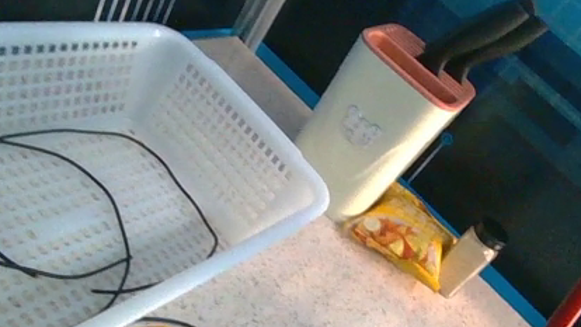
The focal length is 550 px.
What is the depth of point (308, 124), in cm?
64.8
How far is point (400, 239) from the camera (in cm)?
64.4
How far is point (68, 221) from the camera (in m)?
0.450
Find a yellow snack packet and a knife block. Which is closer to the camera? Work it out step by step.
Yellow snack packet: pixel (397, 226), depth ≈ 65.4 cm
Knife block: pixel (385, 107), depth ≈ 58.0 cm
Comparison: 58.0 < 65.4
Closer: knife block
